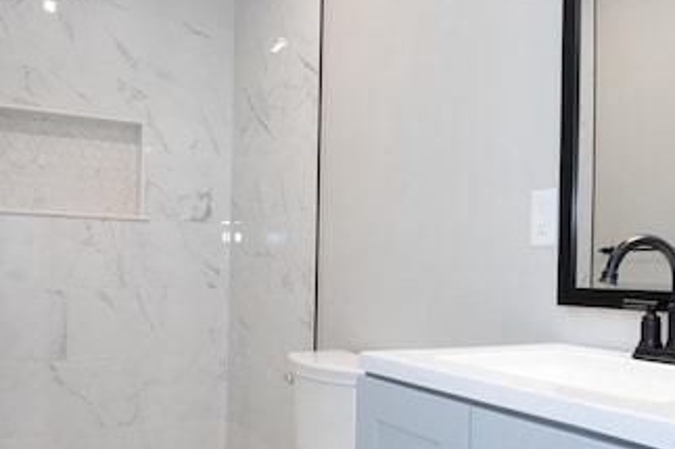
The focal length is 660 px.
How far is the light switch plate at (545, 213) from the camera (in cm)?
143.7
